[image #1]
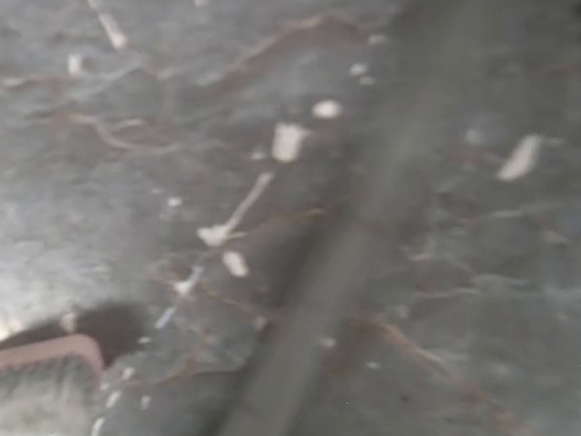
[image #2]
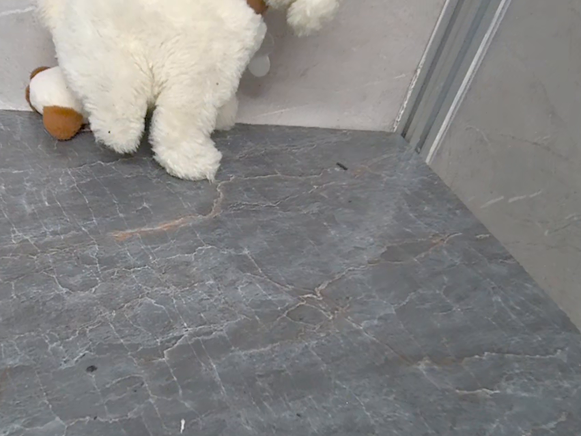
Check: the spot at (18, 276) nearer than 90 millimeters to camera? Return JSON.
{"value": false}

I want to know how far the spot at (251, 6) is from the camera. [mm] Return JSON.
{"value_mm": 310}

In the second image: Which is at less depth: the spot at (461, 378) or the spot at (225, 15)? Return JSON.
{"value": "spot at (461, 378)"}

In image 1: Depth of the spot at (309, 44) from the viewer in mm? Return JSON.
{"value_mm": 74}

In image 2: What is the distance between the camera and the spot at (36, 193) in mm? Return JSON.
{"value_mm": 283}

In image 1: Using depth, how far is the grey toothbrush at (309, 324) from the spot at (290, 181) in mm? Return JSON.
{"value_mm": 24}

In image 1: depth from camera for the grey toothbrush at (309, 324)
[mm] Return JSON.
{"value_mm": 82}

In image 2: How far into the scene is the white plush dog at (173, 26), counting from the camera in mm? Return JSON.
{"value_mm": 298}

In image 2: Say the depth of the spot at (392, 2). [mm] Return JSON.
{"value_mm": 449}

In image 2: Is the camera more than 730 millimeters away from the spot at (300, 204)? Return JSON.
{"value": false}

